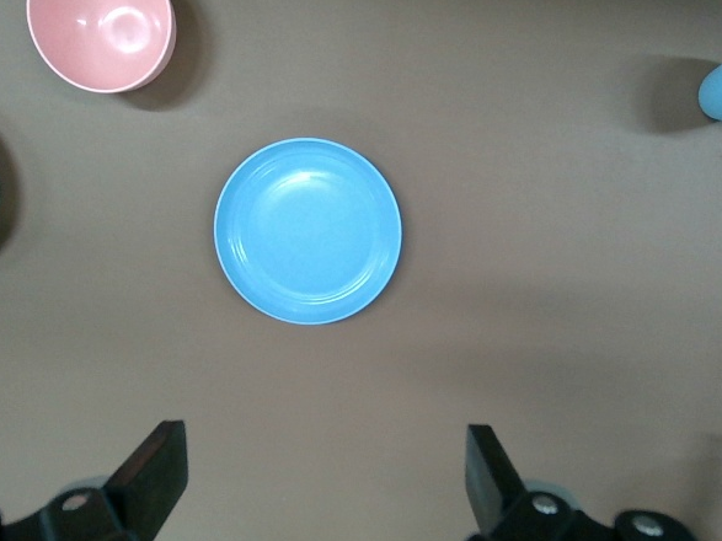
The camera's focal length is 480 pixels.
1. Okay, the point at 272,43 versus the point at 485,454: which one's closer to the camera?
The point at 485,454 is closer to the camera.
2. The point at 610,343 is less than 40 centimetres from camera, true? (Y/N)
N
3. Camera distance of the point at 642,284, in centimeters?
53.1 centimetres, roughly.
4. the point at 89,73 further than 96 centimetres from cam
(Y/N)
N
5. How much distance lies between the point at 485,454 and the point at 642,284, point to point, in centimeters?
About 49.4 centimetres apart.
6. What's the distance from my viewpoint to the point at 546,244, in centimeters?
Around 52.4 centimetres.
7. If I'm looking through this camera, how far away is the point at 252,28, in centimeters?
Roughly 48.6 centimetres from the viewpoint.
